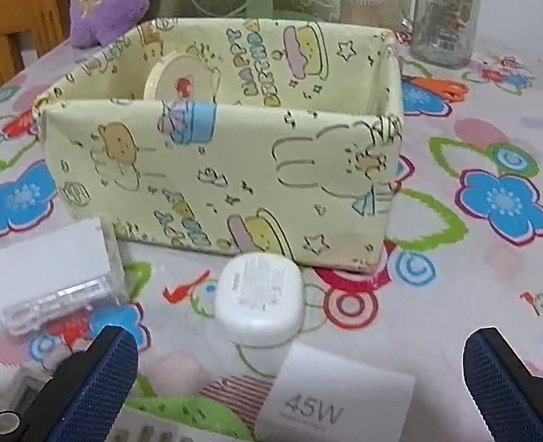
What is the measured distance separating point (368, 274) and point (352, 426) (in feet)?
0.348

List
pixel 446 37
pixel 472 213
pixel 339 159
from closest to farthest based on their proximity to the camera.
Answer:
pixel 339 159, pixel 472 213, pixel 446 37

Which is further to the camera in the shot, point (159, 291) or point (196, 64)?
point (196, 64)

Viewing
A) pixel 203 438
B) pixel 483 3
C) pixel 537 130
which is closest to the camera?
pixel 203 438

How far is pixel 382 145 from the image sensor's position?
0.184 metres

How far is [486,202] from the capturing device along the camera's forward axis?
0.288 metres

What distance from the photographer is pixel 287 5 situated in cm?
60.3

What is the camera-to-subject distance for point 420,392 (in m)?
0.187

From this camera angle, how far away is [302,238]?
0.227 m

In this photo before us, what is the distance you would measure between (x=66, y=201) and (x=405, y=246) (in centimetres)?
21.3

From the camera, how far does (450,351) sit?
203 millimetres

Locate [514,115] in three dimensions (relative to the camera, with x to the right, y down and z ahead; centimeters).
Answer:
(24.9, -10.8, 38.9)

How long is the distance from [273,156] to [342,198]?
0.039m

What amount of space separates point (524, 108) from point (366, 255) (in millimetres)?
314

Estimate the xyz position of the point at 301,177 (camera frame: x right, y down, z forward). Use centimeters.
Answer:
(1.4, -2.0, 20.2)

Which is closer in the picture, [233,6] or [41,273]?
[41,273]

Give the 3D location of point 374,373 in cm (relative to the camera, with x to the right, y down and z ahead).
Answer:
(4.2, 6.4, 17.0)

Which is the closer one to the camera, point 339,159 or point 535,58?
point 339,159

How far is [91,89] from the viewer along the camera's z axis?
0.257m

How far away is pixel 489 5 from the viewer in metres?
0.541

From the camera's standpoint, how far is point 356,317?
223 millimetres

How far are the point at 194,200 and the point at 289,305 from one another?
73mm

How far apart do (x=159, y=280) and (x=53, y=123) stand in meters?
0.107
